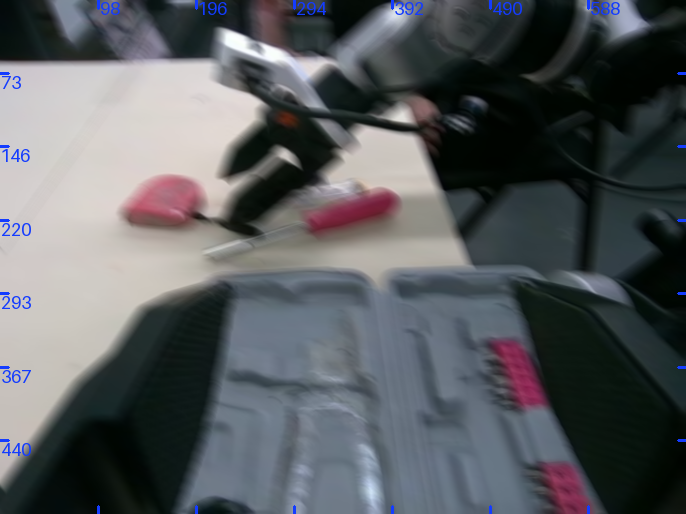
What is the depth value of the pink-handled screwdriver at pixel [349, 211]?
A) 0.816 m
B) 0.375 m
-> B)
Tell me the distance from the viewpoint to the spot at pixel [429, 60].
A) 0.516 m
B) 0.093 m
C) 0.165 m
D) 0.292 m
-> D)
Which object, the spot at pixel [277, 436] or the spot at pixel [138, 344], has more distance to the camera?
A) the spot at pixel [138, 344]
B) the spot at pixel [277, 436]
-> B)
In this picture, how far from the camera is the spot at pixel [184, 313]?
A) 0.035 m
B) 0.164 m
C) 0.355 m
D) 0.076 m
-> D)
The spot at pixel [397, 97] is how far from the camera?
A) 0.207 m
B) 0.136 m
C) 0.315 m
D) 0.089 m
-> C)
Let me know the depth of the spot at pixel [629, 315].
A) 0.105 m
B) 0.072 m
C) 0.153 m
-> B)
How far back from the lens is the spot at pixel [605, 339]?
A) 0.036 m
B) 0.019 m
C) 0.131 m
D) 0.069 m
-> D)
